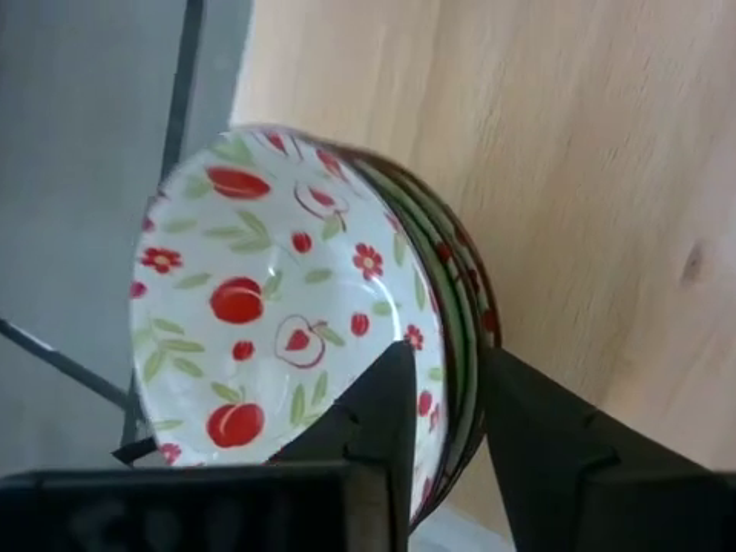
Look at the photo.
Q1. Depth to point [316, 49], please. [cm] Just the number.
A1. 43.3

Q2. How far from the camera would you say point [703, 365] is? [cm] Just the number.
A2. 29.8

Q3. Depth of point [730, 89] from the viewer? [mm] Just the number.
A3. 297

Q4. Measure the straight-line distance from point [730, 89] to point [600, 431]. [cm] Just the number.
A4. 33.5

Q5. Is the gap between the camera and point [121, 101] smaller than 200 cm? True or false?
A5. True

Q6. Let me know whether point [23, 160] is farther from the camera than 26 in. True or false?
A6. True

